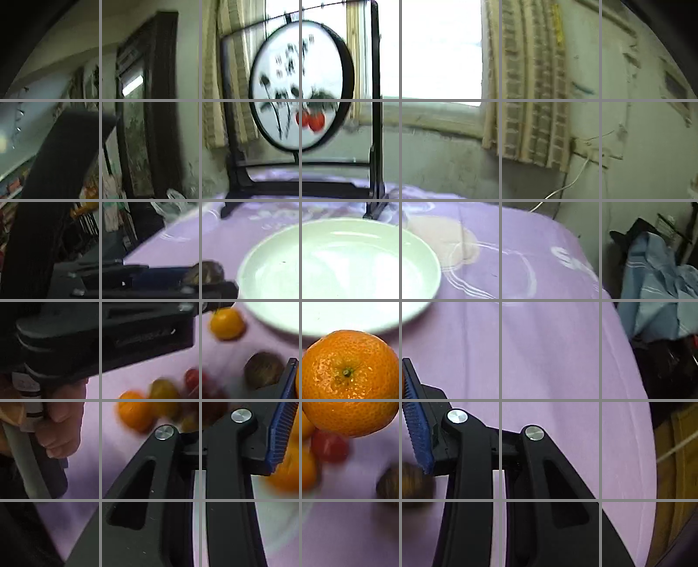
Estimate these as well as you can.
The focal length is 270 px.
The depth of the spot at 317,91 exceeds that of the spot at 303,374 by 27.2 centimetres.
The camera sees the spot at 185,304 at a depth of 10.1 centimetres.
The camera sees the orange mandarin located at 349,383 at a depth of 9.2 centimetres.
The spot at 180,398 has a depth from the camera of 20.7 centimetres.
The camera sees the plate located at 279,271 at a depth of 37.3 centimetres.
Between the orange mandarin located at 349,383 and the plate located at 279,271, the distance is 30.5 centimetres.
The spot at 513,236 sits 42.4 centimetres from the camera.
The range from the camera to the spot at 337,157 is 108.0 centimetres.
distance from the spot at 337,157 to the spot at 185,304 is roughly 116.3 centimetres
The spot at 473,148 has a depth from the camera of 86.2 centimetres.
